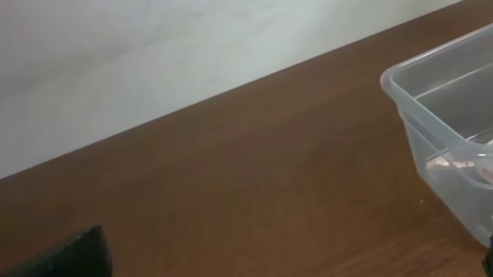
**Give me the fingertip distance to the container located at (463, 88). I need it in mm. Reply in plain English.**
Distance from the fingertips to the container located at (463, 88): 281 mm.

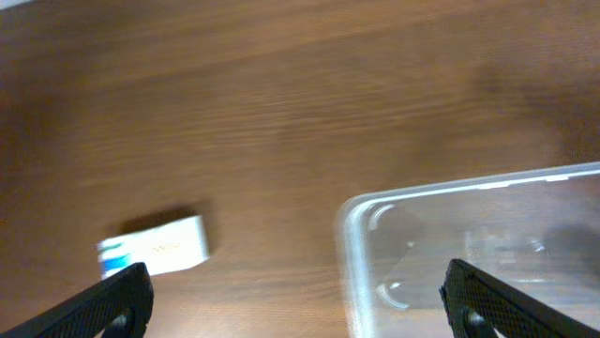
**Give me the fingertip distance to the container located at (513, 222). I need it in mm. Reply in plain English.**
Distance from the fingertips to the container located at (513, 222): 269 mm.

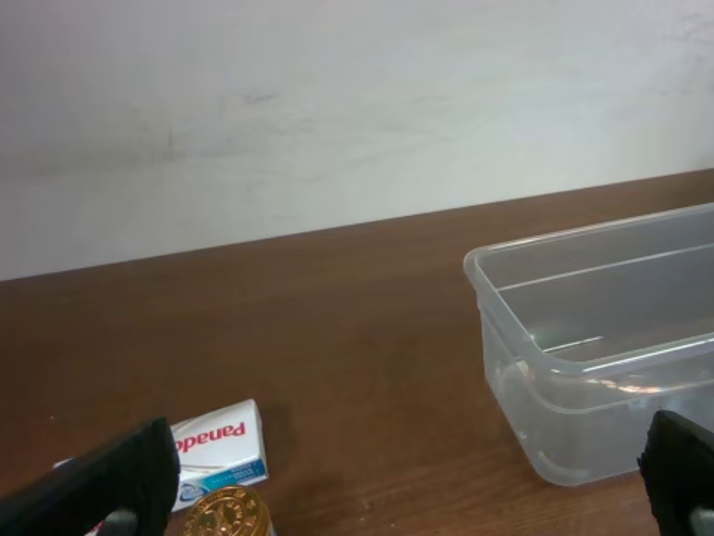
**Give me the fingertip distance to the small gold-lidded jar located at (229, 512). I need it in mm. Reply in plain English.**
Distance from the fingertips to the small gold-lidded jar located at (229, 512): 170 mm.

